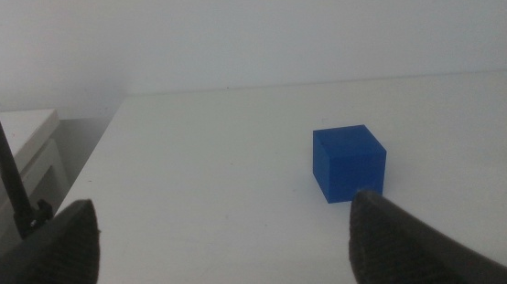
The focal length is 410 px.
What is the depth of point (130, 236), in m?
0.38
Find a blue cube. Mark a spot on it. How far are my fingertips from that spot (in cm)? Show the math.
Where the fingertips would meet: at (227, 227), depth ≈ 11.9 cm
Blue cube: at (349, 152), depth ≈ 36.5 cm
Forward = object depth − fingertip depth = 36.5 − 11.9 = 24.6 cm
Right of the fingertips ≈ 11.5 cm
Down from the fingertips ≈ -0.2 cm
Distance = √(forward² + right² + down²) = √(24.6² + 11.5² + (-0.2)²) = 27.2 cm
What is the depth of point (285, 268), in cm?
32.5
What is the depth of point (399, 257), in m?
0.09
